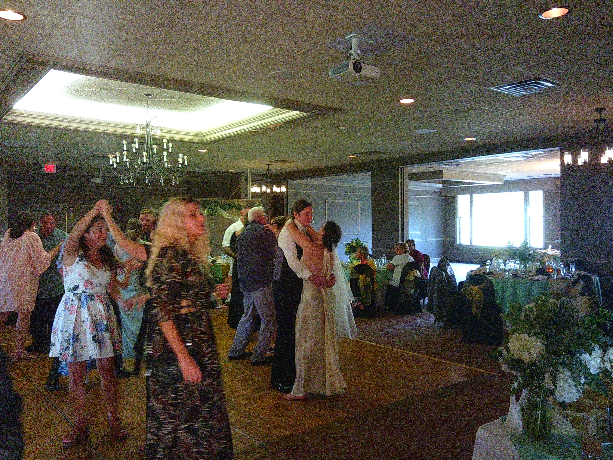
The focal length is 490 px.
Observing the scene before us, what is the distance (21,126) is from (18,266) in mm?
3599

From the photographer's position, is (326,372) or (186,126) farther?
(186,126)

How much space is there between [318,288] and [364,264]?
12.6ft

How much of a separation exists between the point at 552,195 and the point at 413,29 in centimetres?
1611

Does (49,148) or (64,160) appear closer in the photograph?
(49,148)

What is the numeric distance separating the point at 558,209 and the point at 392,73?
48.5ft

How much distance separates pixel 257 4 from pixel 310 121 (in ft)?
13.4

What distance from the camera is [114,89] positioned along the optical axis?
7082 millimetres

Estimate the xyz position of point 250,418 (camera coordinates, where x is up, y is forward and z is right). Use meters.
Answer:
(-1.41, 3.70, -0.42)

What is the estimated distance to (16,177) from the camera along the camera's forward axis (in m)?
12.9

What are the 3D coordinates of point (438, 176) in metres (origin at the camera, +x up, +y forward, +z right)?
(1.73, 16.03, 4.28)

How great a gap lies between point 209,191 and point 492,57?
1246 cm

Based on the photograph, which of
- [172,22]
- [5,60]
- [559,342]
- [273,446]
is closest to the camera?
[559,342]

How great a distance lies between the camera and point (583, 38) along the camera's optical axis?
4.20 meters

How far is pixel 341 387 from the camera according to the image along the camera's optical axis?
4145 millimetres

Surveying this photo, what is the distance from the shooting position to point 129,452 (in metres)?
3.13

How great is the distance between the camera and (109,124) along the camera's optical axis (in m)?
8.48

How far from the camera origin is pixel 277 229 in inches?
221

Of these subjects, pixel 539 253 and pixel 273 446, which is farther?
pixel 539 253

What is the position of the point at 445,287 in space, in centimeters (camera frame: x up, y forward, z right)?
(-81, 696, 196)

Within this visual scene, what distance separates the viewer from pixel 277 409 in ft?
12.7

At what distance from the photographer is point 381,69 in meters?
5.09

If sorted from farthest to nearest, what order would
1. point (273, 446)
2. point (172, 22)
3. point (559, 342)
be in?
point (172, 22), point (273, 446), point (559, 342)
